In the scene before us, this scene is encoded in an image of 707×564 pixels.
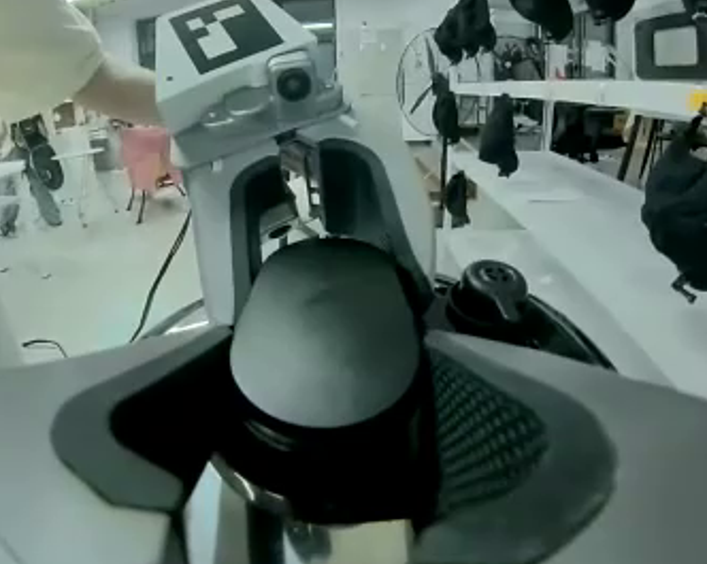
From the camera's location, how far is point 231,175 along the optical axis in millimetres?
142

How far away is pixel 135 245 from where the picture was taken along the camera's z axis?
7.075 feet

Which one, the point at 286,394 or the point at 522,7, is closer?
the point at 286,394

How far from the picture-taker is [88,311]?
152.7 cm

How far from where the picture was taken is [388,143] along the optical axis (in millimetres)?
152

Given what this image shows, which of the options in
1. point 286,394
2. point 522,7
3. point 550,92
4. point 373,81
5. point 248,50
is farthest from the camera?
point 373,81

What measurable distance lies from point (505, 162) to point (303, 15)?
4565mm

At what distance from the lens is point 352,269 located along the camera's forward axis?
119 millimetres

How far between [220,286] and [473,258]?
164.1cm

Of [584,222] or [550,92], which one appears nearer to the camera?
[550,92]

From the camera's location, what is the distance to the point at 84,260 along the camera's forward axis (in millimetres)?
1944

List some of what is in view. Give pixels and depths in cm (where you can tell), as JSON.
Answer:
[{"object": "handle", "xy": [326, 324], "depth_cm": 10.0}, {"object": "black valve knob", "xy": [488, 290]}]

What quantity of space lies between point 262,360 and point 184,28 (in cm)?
17.4

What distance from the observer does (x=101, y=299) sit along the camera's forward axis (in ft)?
5.329

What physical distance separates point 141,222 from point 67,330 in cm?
141.8

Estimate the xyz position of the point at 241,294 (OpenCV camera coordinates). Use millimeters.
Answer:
(-42, 6, 122)

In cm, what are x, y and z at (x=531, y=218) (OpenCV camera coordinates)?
(52.2, -16.2, 87.7)

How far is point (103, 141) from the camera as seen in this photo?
2.981 metres
